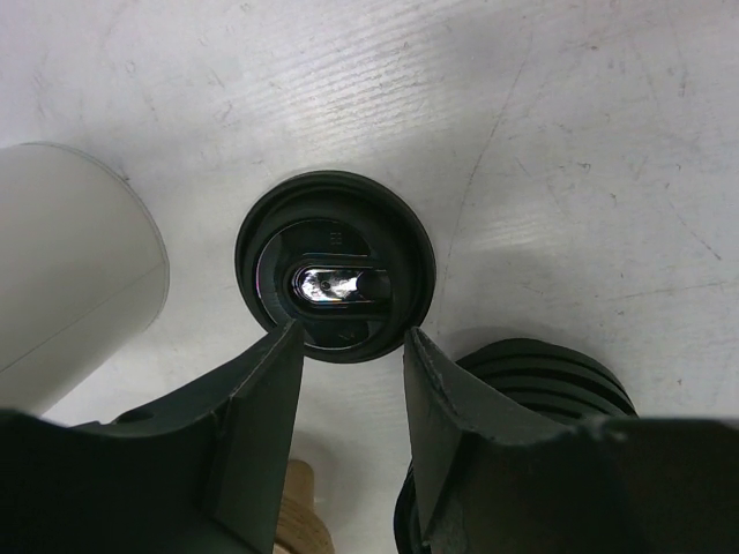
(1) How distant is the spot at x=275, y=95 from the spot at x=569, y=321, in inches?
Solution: ~6.1 inches
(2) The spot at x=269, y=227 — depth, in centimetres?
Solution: ~18.8 centimetres
